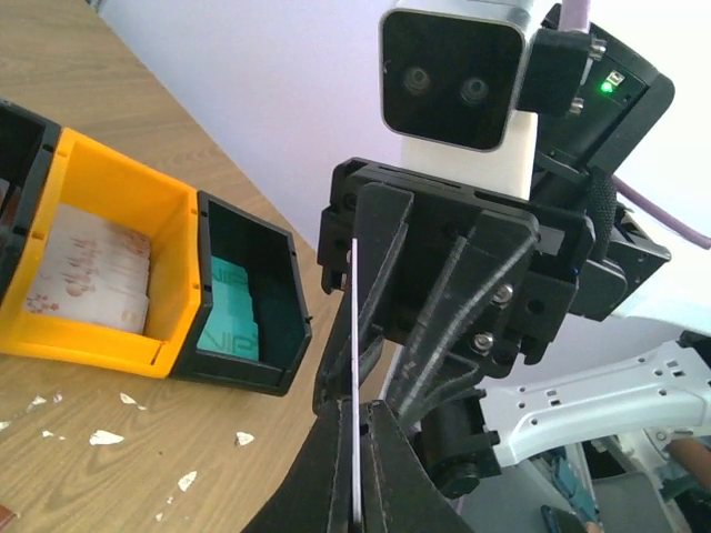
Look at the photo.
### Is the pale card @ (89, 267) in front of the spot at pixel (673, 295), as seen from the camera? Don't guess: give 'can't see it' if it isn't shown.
no

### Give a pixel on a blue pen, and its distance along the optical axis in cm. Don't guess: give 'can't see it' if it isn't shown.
can't see it

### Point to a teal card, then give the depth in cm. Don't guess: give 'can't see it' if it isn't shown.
(234, 321), 45.5 cm

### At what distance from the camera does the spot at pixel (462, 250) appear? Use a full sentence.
The image puts the spot at pixel (462, 250) at a depth of 13.3 cm.

